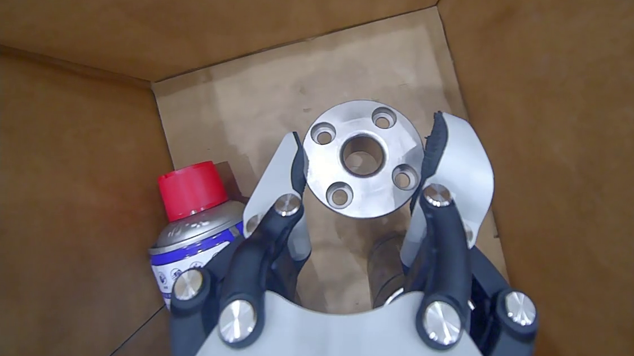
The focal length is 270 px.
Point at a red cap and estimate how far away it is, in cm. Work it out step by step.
Pixel: (192, 188)
Edge pixels: (185, 168), (199, 212)
Size in the image = sqrt((199 - 185)^2 + (212 - 168)^2) = 46 px
True size ≈ 2.6 cm
Distance = focal length * true size / size in the image = 270 * 2.6 / 46 = 15.3 cm
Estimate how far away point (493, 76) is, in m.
0.14
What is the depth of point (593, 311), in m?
0.11
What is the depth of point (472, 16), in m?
0.15
